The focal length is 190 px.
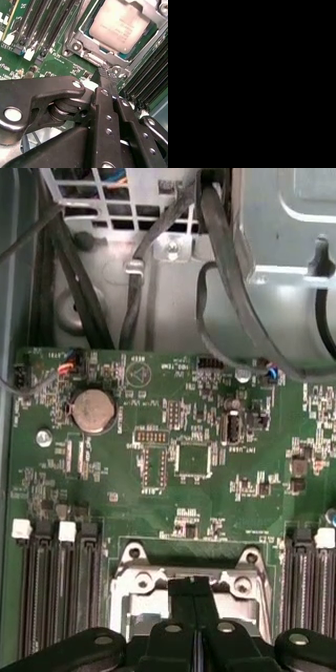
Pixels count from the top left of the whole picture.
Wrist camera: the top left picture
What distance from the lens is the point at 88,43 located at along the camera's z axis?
17.6cm

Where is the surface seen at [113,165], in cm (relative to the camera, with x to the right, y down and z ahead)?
(1.0, 2.8, 6.3)

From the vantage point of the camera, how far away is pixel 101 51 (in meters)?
0.180

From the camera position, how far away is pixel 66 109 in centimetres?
10.9

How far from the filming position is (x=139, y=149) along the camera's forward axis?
8.2 cm

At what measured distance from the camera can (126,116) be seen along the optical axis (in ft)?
0.356

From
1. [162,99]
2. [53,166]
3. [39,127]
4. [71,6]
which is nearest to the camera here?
[53,166]

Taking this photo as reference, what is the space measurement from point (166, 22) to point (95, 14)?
0.064 meters

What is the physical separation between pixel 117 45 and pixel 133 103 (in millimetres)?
65

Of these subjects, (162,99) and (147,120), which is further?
(162,99)

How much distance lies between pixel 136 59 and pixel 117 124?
0.374 ft

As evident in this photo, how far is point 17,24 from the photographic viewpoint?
0.164m

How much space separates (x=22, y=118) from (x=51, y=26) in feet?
0.404

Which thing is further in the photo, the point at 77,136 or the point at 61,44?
the point at 61,44

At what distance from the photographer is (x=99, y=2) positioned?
163mm

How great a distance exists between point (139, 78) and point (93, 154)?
0.480 feet

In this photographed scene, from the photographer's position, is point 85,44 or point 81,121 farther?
point 85,44

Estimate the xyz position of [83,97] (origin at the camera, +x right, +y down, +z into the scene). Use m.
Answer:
(0.000, 0.008, 0.113)

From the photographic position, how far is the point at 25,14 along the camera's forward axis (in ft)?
0.546

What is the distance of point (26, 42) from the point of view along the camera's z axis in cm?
17.5

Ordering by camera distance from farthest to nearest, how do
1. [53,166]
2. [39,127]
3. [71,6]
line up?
[71,6] > [39,127] > [53,166]

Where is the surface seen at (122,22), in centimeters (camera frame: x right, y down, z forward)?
(3.4, -5.4, 16.5)
